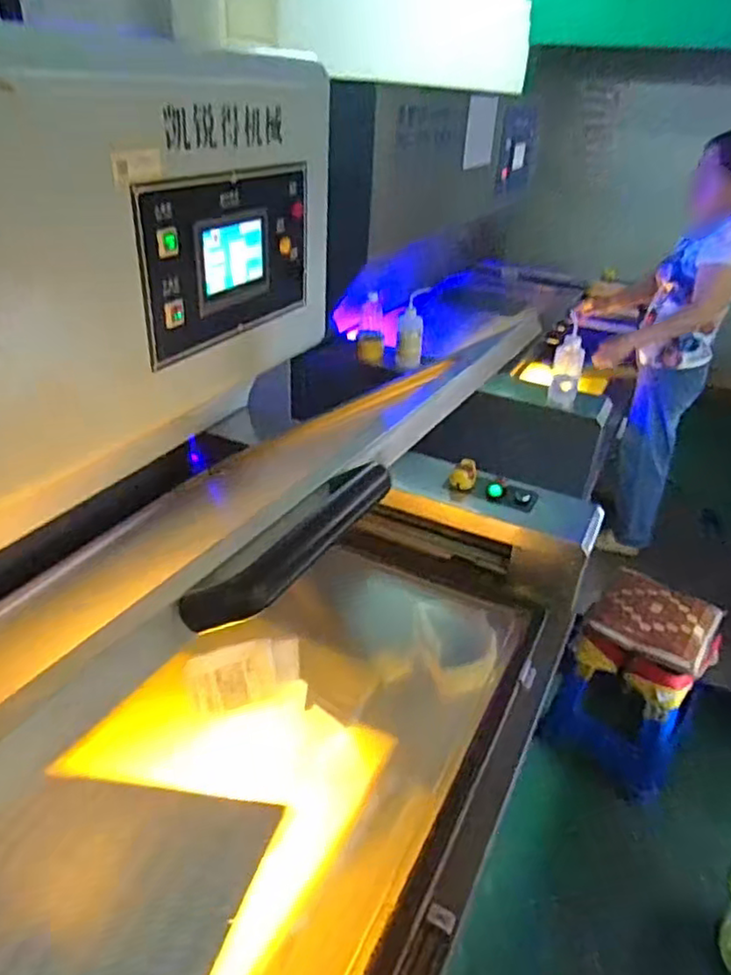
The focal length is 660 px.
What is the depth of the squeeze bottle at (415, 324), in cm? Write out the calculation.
Edge pixels: (416, 290), (405, 371)
Real size: about 22.2 cm
Size in pixels = sqrt((416 - 405)^2 + (371 - 290)^2) = 82 px
Distance from the camera = focal length * real size / size in pixels = 660 * 22.2 / 82 = 178.7 cm
